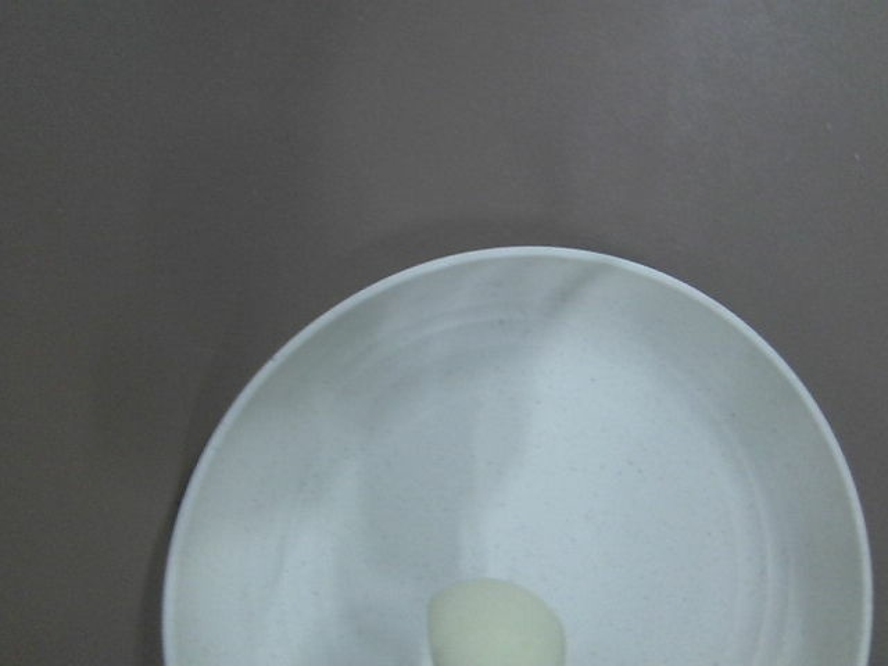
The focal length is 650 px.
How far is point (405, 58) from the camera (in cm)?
21.3
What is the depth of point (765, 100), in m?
0.22
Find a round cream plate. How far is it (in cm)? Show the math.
Position in the image: (547, 419)
Edge pixels: (203, 456), (841, 456)
Span in pixels = 841 - 203 = 638 px
Physical span ~ 18.5 cm
Depth = focal length * physical span / span in pixels = 650 * 18.5 / 638 = 18.8 cm
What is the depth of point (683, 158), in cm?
21.7
